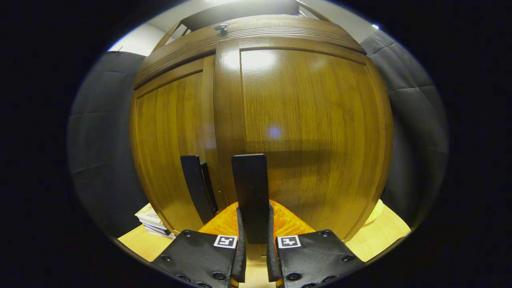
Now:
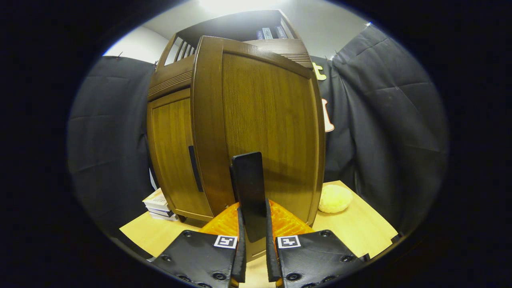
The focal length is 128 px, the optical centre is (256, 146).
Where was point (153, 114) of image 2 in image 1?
[136, 106]
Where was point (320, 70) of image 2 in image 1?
hidden
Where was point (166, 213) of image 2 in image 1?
[163, 230]
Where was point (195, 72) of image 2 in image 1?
moved
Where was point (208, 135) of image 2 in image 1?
moved
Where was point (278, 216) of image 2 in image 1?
on the gripper
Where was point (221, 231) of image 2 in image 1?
on the gripper
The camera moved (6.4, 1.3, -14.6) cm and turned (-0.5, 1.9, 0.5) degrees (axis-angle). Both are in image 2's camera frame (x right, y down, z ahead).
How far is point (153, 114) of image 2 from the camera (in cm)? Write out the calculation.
In image 1: (136, 106)
Lens distortion: too large to triangulate
Depth by eye ≈ 32.7 cm
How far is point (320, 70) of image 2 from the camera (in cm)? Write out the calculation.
In image 1: hidden, so can't triangulate
Depth by eye ≈ 100.7 cm
